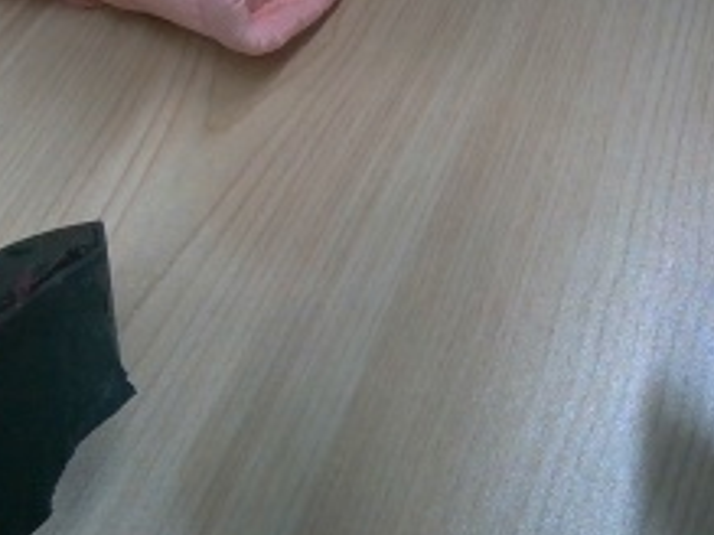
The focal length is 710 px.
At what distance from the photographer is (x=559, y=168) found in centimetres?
13.1

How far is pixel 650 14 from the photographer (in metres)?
0.147

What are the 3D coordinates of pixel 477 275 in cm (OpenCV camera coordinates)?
(2.1, 0.1, 12.2)

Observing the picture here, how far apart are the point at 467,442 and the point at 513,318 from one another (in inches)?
0.87

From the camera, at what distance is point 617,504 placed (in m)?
0.104

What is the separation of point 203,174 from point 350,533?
71 millimetres

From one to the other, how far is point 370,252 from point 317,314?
1.5 centimetres

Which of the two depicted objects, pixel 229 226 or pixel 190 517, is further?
pixel 229 226

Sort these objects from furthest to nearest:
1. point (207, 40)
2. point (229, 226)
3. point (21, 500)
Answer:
1. point (207, 40)
2. point (229, 226)
3. point (21, 500)

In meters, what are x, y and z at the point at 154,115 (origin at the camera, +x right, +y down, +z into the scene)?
(-0.041, -0.031, 0.145)

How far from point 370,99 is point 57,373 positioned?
0.085 m

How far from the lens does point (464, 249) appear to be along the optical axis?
12.5 centimetres

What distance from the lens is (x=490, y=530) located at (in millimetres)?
104

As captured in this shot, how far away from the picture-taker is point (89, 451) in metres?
0.114

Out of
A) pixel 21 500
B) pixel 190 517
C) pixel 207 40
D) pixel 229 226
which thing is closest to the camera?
pixel 21 500

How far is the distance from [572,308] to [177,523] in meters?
0.071

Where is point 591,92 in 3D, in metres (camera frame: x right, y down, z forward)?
(0.047, -0.035, 0.138)

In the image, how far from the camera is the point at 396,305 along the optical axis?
0.121m

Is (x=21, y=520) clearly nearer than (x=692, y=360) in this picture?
Yes

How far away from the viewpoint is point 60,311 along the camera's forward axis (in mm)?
80

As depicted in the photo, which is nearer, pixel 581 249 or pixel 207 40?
pixel 581 249

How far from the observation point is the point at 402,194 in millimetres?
131

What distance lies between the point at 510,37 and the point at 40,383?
114mm
